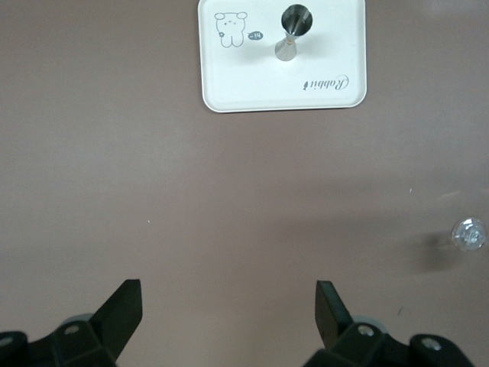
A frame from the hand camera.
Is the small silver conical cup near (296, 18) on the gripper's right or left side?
For the small silver conical cup near (296, 18), it's right.
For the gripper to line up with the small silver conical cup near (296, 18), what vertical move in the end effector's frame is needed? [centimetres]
28.6 cm up in the wrist view.
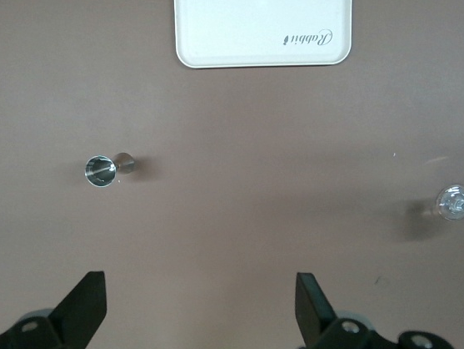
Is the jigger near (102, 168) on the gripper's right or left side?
For the jigger near (102, 168), it's left.
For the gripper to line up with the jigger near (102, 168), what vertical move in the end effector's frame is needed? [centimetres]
3.5 cm up in the wrist view.
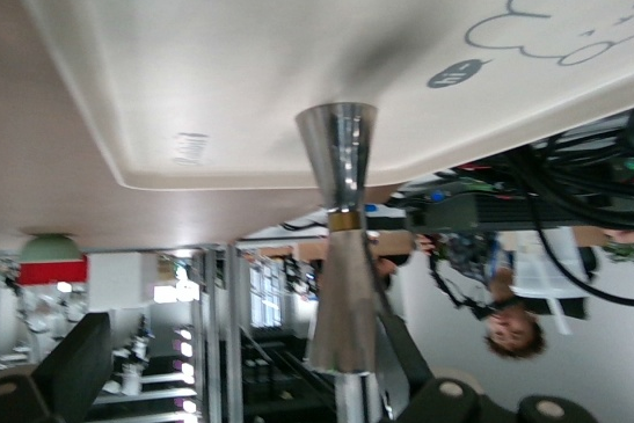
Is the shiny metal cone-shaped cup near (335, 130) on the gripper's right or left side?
For the shiny metal cone-shaped cup near (335, 130), it's right.
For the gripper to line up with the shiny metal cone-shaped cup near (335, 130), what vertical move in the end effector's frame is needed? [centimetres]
7.7 cm up in the wrist view.
